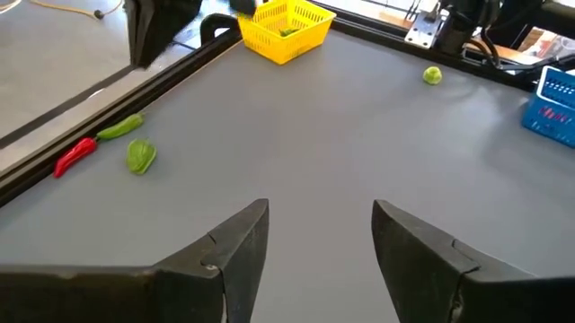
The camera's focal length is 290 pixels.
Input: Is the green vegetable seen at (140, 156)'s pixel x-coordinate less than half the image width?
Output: yes
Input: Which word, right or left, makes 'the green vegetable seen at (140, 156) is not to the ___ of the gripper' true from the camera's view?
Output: right
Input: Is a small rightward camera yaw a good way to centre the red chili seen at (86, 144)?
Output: no
